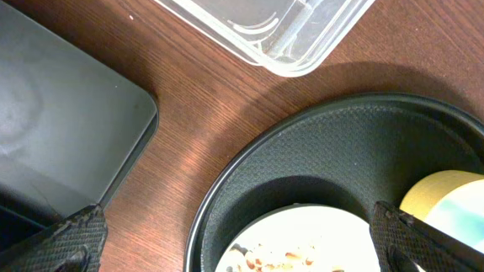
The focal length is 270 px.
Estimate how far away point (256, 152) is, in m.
0.262
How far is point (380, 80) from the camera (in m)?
0.262
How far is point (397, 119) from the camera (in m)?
0.268
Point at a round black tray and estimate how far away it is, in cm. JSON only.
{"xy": [345, 155], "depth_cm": 27.2}
